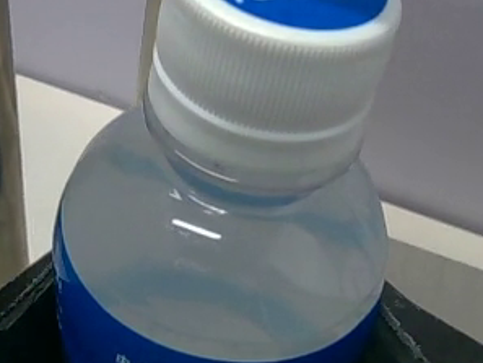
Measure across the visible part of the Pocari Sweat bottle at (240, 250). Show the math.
Actual size ~ 5.6 cm
Edges: (54, 240), (385, 258)
Size in the image = sqrt((385 - 54)**2 + (258 - 240)**2) = 331 px
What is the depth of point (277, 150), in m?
0.085
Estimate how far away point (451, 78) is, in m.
0.398
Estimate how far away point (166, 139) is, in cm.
9.2
